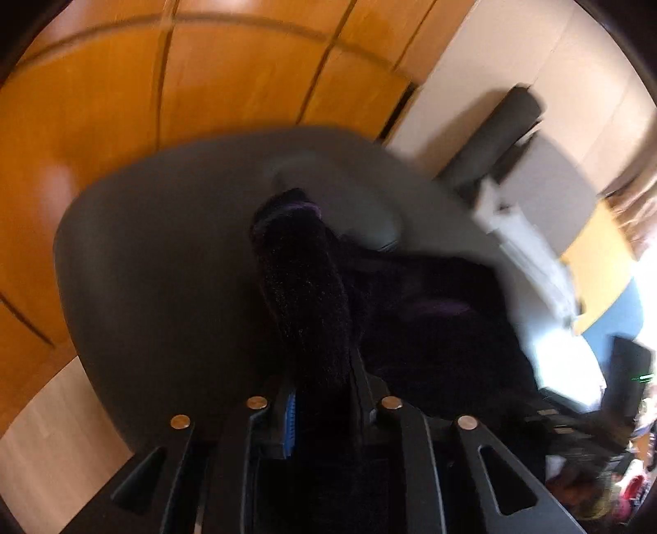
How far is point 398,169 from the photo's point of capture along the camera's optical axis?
34.5 centimetres

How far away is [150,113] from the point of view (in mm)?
241

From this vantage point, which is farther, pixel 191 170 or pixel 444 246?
pixel 444 246

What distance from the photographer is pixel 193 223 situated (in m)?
0.170

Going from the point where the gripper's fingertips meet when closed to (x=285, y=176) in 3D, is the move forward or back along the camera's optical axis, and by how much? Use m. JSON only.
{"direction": "forward", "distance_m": 0.106}

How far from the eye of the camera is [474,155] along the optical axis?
0.734 m

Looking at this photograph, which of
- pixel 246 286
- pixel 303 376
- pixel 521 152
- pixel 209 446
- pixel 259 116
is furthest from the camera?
pixel 521 152

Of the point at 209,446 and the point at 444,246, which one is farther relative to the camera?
the point at 444,246

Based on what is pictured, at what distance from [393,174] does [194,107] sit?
1.106 ft

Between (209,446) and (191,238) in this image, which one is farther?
(191,238)

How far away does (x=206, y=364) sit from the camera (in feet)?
0.403

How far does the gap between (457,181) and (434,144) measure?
217 millimetres

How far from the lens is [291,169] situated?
247 mm

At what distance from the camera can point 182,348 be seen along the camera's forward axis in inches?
4.81

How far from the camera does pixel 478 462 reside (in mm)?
40

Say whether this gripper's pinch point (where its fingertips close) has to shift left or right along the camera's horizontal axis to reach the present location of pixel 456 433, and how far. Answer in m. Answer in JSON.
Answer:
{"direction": "right", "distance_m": 0.037}

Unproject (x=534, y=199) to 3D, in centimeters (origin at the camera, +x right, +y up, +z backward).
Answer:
(76.2, 29.8, -64.2)

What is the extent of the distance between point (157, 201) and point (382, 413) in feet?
0.703

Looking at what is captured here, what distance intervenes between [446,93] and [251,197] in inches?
41.42

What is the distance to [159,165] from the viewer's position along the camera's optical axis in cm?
18.9

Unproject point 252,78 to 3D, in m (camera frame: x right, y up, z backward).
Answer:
(-0.129, 0.360, -0.324)

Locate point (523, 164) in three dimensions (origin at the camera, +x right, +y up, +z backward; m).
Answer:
(0.718, 0.424, -0.622)

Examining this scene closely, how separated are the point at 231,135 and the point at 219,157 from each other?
0.058 meters

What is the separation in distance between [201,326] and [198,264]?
0.147 ft

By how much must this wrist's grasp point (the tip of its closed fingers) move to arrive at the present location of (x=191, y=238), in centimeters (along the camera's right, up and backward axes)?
(-9.7, 6.5, -3.1)

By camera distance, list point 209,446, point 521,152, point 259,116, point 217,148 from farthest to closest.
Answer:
point 521,152, point 259,116, point 217,148, point 209,446

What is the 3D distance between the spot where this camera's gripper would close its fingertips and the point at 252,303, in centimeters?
5.5
